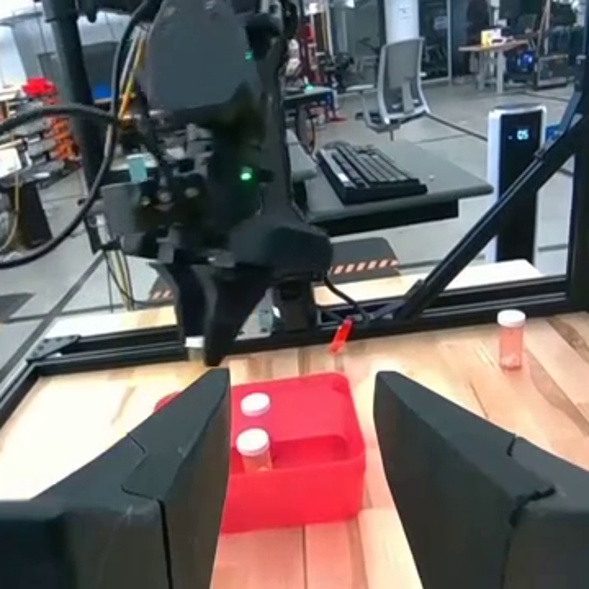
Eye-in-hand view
Input: Say whether I should move up or down, in my camera's view, to point at the white cap at (254, 440).
Output: Down from the camera's view.
Input: how much do we shift the wrist sideways to center the fingers on the white cap at (254, 440)
Report lengths in inches.
Output: Should be 0.5 in to the left.
Input: What distance separates the white cap at (254, 440) from the camera, in inches?
Output: That's 17.0 in.
